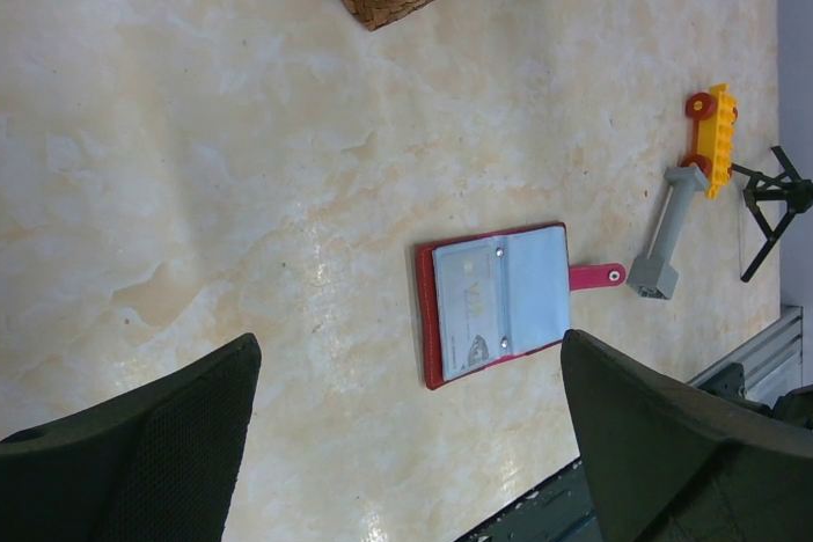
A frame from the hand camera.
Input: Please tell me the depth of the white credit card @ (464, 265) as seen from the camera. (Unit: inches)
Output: Approximately 14.2 in.
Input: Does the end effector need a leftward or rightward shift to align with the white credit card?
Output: For the white credit card, it's right.
